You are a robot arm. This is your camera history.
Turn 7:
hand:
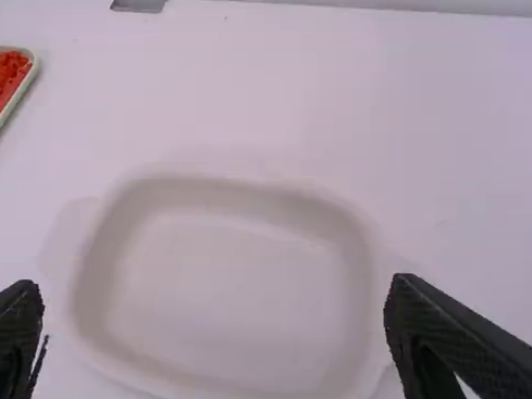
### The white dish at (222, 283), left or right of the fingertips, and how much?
0.5 centimeters right.

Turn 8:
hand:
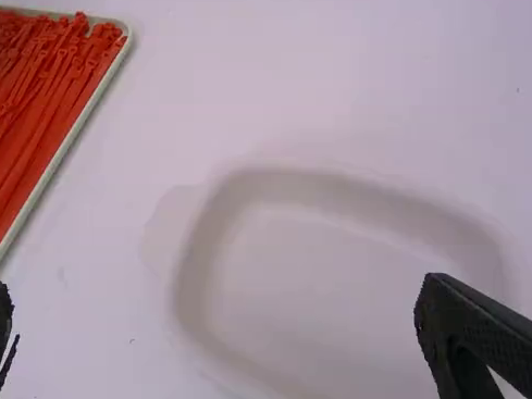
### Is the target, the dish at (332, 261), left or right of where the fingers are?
Right.

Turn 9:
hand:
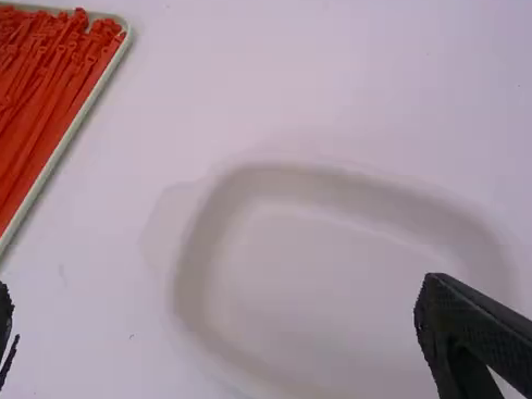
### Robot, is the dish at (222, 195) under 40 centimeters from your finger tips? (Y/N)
Y.

